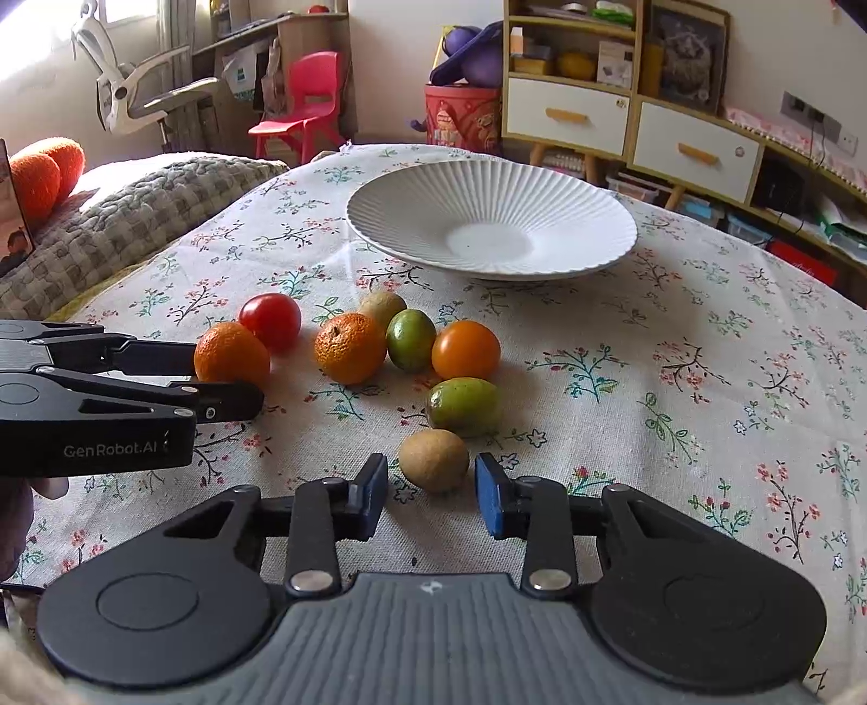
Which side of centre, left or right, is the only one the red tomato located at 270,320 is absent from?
right

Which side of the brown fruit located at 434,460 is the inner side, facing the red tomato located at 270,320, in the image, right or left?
left

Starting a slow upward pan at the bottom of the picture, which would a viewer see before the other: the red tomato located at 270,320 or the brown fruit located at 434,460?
the brown fruit

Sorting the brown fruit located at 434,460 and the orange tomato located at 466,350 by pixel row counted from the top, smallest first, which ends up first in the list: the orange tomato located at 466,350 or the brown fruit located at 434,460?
the orange tomato

